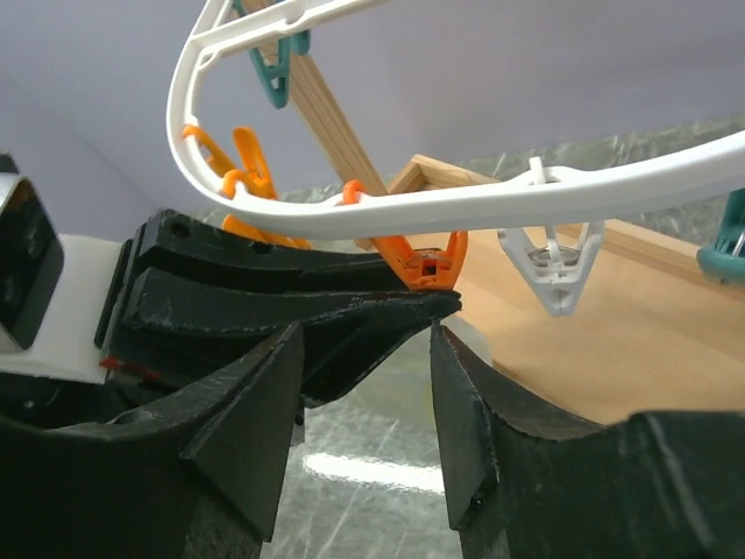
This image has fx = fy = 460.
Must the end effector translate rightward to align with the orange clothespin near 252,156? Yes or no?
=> no
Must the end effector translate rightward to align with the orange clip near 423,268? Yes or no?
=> yes
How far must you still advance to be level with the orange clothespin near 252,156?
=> about 12.2 cm
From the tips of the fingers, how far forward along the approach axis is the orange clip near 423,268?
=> about 3.8 cm
